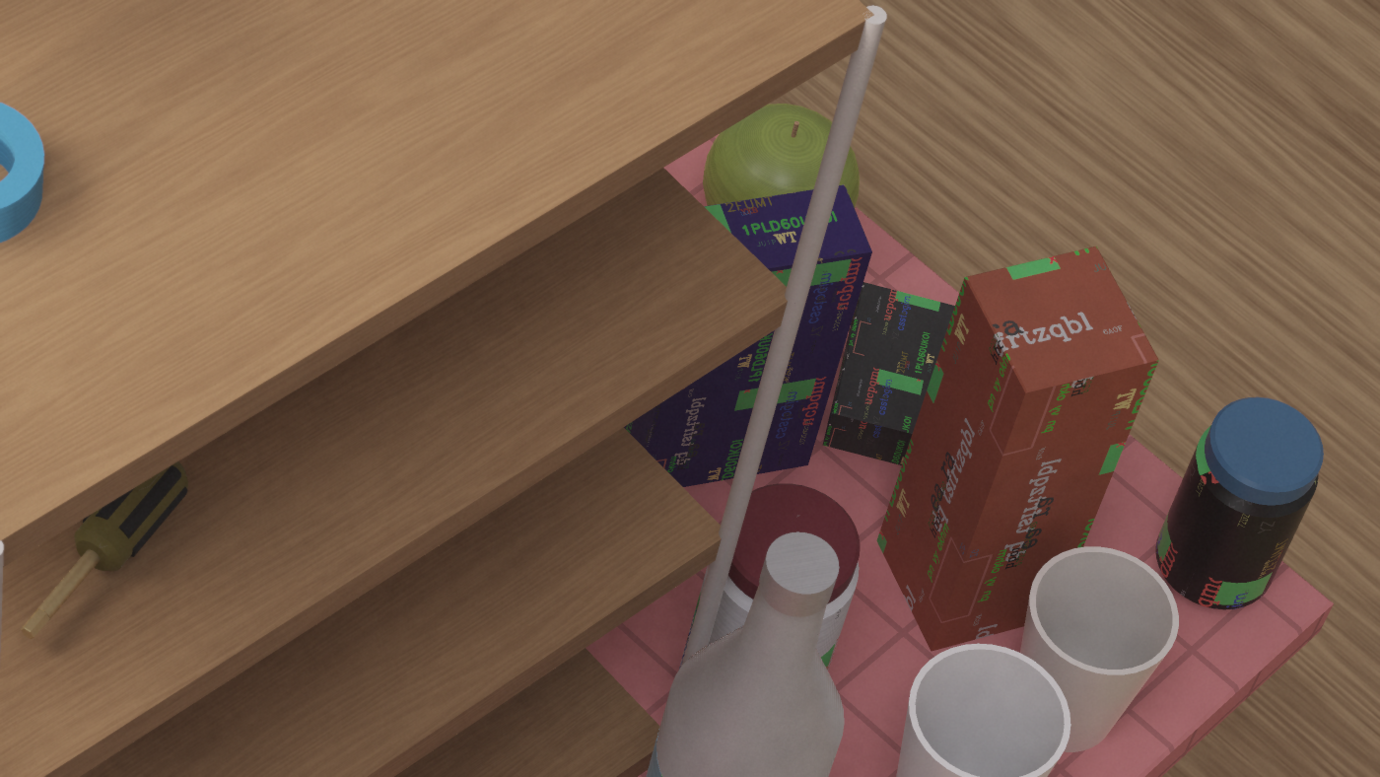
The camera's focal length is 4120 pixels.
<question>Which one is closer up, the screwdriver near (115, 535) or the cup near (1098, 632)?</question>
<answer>the screwdriver</answer>
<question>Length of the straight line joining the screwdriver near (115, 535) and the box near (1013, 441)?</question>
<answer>0.50 m</answer>
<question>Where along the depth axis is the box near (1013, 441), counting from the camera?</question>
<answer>1.87 m</answer>
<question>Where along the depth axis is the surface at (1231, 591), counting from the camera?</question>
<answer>2.03 m</answer>
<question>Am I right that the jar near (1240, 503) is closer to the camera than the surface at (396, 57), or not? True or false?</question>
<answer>false</answer>
